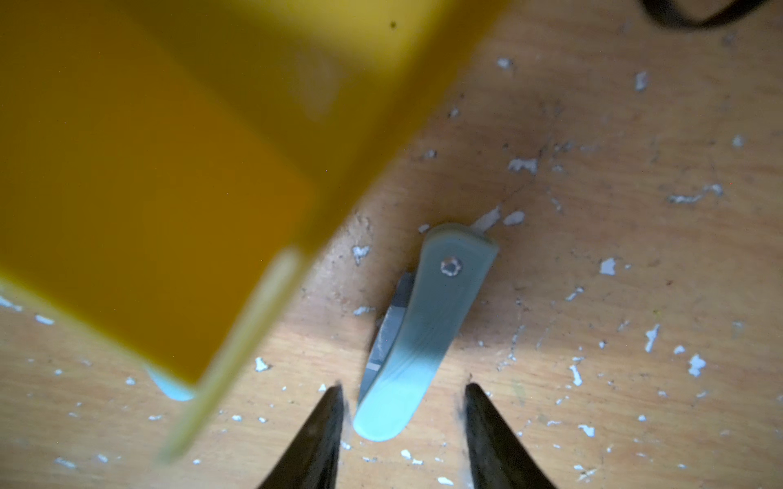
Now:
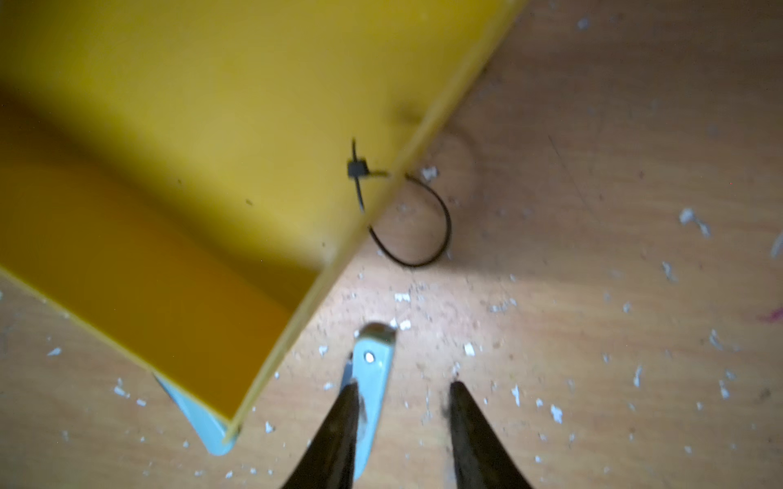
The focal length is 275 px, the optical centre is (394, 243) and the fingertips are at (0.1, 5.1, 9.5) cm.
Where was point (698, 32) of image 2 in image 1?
out of view
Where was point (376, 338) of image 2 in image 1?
[465, 236]
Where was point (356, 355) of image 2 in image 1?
[425, 264]
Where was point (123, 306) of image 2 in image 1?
out of view
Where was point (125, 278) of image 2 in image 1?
out of view
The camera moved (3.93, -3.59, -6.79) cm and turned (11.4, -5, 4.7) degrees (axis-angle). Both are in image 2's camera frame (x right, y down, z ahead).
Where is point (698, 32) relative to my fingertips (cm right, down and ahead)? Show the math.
Same point in image 1: out of view, so can't triangulate
Estimated depth ≈ 10.9 cm
Right of the camera ≈ 12.1 cm
Down from the camera ≈ -7.8 cm
Offset = (right, down, depth) - fingertips = (12.1, -7.8, 10.9) - (0.1, 5.1, 9.5) = (12.0, -12.9, 1.4) cm
Between the fingers? no
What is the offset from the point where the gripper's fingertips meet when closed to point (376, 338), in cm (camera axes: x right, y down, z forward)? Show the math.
Same point in image 1: (465, 236)
Lens distortion: small
Corrected for the turn = (465, 236) rotated by (-11.4, 5, -4.7) degrees = (494, 285)
Shift in x = 494 - 376 = 118 px
Pixels from centre = 494 - 394 = 100 px
Depth = (focal length · move right - pixels from centre · move ahead) / shift = (275 · 3.93 - 100 · (-6.79)) / 118 = (1080.75 - (-679)) / 118 = 1759.75 / 118 = 14.9 cm
Right of the camera ≈ -1.0 cm
Down from the camera ≈ 4.8 cm
Offset = (right, down, depth) - fingertips = (-1.0, 4.8, 14.9) - (0.1, 5.1, 9.5) = (-1.1, -0.3, 5.4) cm
Between the fingers? no
